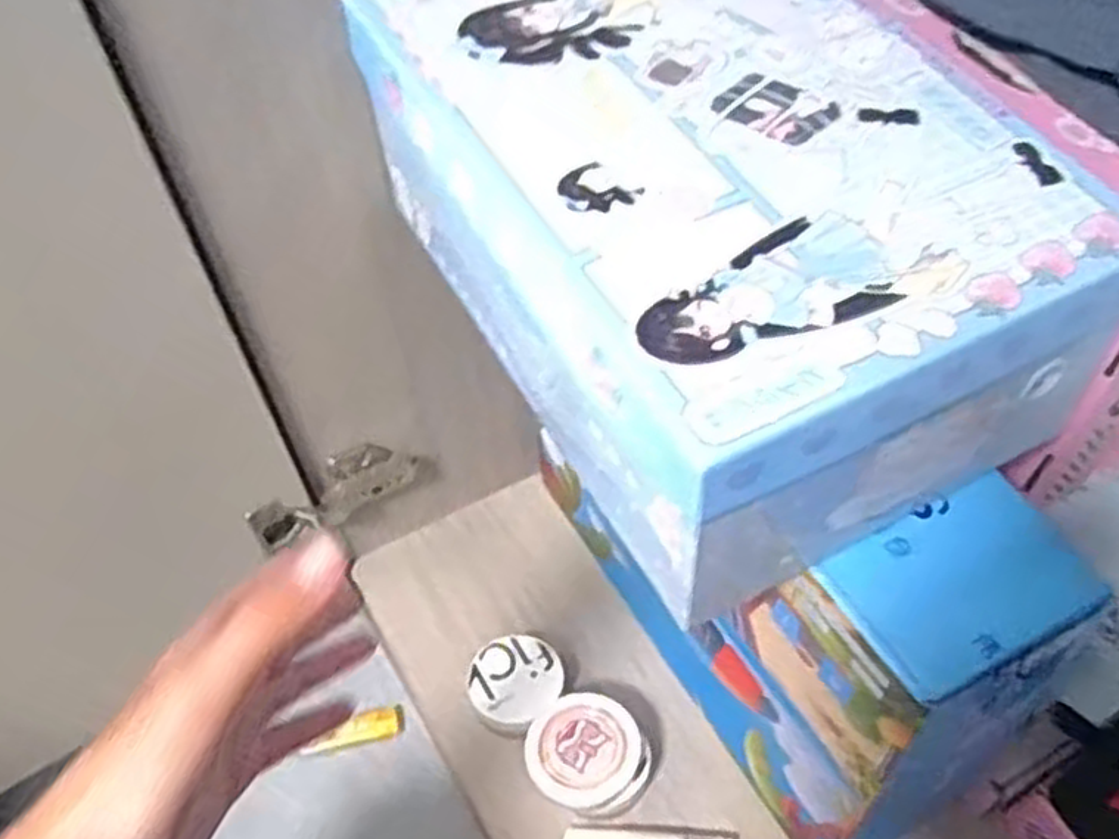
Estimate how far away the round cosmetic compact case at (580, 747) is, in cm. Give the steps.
Edge pixels: (523, 753), (652, 753)
Actual size ≈ 8.4 cm
Size in the image = 652 - 523 = 129 px
Focal length ≈ 1010 px
Depth = focal length * actual size / size in the image = 1010 * 8.4 / 129 = 65.8 cm
